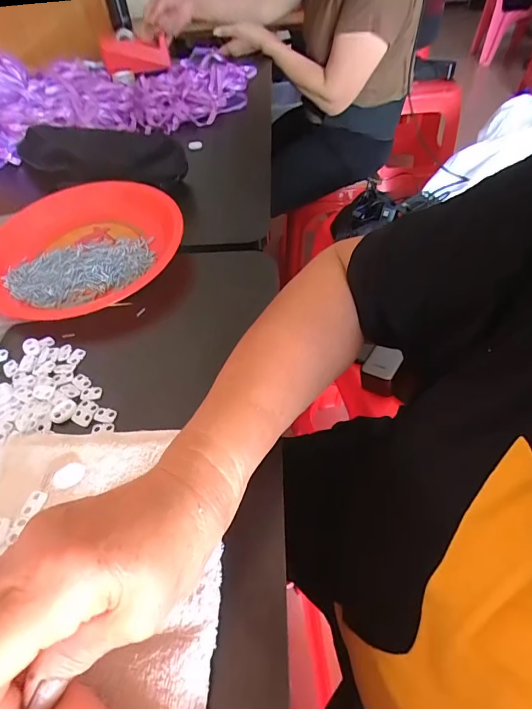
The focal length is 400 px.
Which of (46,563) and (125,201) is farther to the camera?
(125,201)

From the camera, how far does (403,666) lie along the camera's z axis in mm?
249

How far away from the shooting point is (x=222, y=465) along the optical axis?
0.213 metres

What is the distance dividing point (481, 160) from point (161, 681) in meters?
1.519

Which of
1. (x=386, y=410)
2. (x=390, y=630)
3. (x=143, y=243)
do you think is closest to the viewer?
(x=390, y=630)

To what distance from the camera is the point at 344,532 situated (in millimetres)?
434

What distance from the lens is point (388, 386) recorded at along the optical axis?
0.637 m

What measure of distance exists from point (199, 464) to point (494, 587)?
0.159 meters

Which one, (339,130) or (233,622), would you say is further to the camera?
(339,130)

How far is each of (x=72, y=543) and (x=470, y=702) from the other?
20.7 cm

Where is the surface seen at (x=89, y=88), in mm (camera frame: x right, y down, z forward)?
(-294, -445, 670)

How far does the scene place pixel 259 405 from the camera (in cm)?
24.3

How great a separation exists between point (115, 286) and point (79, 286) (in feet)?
0.130

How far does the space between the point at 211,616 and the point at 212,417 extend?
117 mm

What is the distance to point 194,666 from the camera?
8.53 inches

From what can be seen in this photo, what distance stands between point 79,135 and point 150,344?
345 mm

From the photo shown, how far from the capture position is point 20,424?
336 millimetres

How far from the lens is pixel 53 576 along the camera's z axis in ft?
0.482

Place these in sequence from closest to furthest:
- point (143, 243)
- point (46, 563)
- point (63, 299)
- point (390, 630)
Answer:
point (46, 563) → point (390, 630) → point (63, 299) → point (143, 243)

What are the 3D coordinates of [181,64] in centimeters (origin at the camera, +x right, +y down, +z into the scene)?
(-16.2, -55.9, 77.2)

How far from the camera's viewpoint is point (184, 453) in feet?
0.713

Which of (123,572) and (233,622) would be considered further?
(233,622)

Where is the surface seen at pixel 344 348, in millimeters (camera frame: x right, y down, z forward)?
(60, -4, 307)
